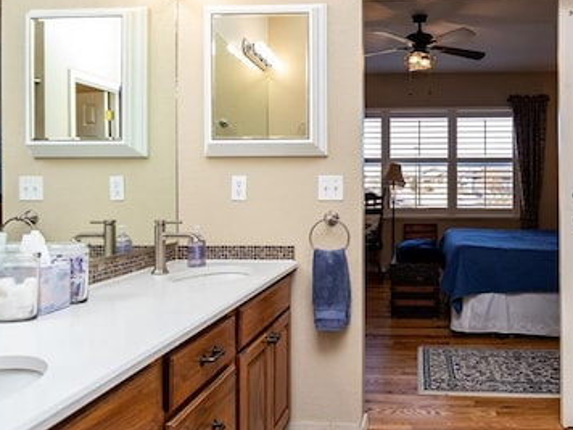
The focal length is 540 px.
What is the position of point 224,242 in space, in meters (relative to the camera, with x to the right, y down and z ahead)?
(-0.27, 0.12, 2.53)

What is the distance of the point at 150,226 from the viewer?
233cm

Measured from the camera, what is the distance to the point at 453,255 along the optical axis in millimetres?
4011

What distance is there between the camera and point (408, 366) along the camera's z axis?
11.0 ft

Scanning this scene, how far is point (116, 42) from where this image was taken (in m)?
2.16

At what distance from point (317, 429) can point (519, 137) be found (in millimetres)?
4917

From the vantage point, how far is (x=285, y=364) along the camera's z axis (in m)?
2.32

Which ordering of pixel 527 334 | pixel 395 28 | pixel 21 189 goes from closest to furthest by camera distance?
pixel 21 189
pixel 527 334
pixel 395 28

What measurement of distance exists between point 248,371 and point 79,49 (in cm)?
123

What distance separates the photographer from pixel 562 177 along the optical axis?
2.37m

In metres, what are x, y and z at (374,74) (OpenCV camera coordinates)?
(1.09, -1.72, 6.50)

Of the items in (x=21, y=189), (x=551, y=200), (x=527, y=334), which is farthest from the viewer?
(x=551, y=200)

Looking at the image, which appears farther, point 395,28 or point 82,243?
point 395,28

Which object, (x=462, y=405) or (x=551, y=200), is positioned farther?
(x=551, y=200)

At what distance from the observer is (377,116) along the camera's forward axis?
6.62m

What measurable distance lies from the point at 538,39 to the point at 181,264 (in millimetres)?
4166

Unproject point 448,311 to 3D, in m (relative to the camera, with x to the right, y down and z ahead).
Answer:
(1.44, 0.86, 4.63)

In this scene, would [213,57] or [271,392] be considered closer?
[271,392]

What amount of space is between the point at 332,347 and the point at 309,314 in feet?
0.59

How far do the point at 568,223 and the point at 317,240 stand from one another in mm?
1170

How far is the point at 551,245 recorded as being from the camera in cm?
392

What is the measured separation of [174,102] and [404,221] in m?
4.57

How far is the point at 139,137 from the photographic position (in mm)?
2306
